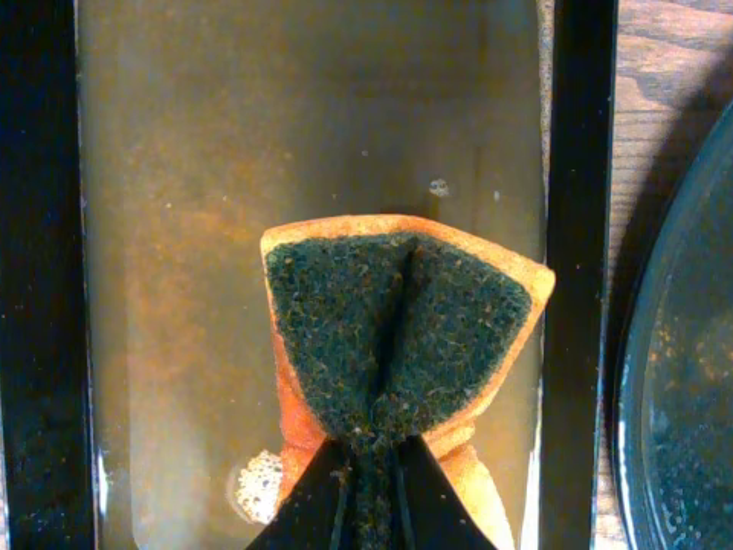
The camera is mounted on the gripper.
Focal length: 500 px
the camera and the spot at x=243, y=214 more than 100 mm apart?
Yes.
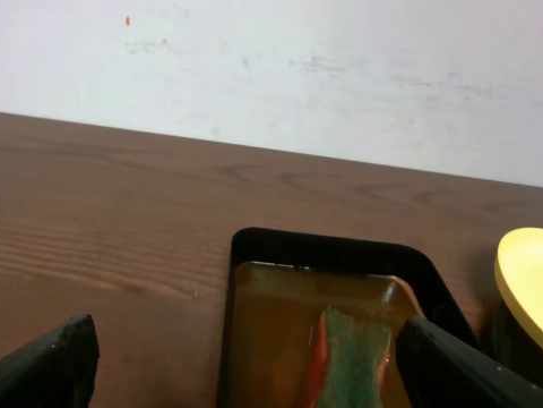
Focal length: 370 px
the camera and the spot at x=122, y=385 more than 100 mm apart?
Yes.
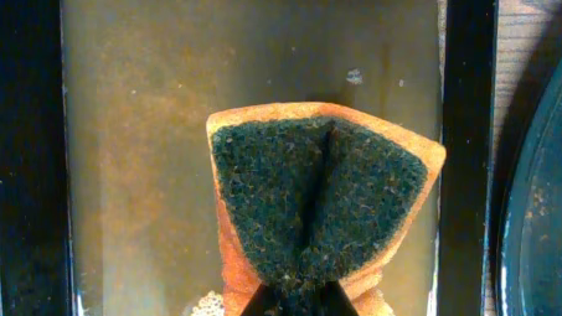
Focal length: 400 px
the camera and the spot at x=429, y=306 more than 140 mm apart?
Yes.
